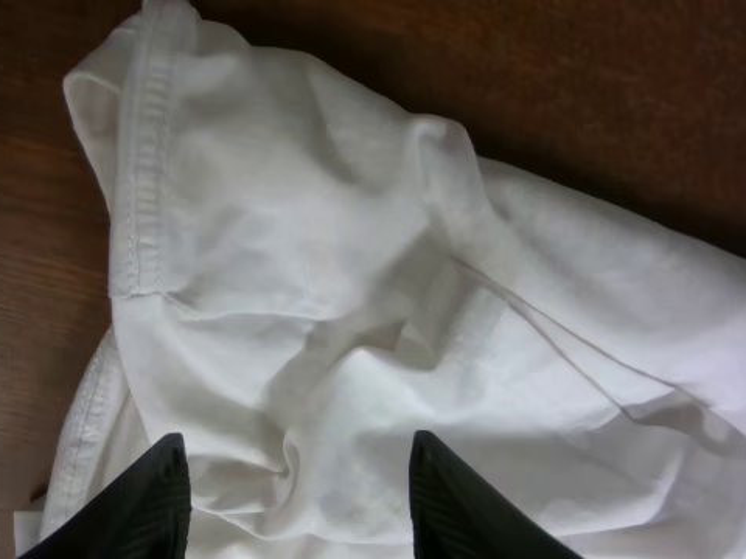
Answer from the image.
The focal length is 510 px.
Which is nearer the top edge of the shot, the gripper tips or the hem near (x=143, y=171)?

The hem near (x=143, y=171) is nearer the top of the shot than the gripper tips.

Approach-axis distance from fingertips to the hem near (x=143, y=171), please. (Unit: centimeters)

That'd be 5.8 cm.

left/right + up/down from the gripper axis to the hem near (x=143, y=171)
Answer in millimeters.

Go 40 mm left and 40 mm up.

